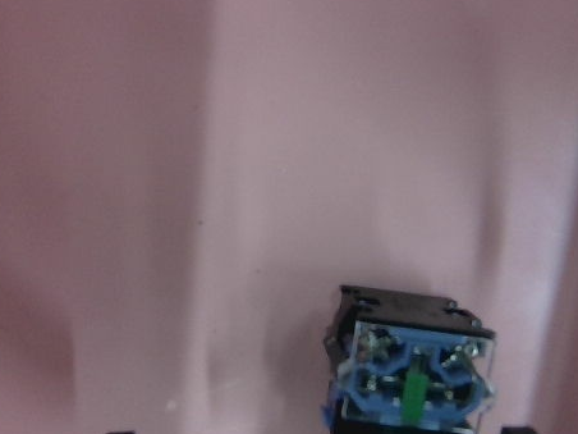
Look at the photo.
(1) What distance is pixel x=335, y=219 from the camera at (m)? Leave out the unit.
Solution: 0.16
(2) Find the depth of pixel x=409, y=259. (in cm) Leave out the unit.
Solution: 16
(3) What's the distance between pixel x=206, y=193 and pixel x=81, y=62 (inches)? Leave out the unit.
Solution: 2
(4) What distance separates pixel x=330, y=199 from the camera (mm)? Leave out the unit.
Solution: 157
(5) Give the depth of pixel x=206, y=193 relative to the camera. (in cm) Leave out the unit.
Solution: 15
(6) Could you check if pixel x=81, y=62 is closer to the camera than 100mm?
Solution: no
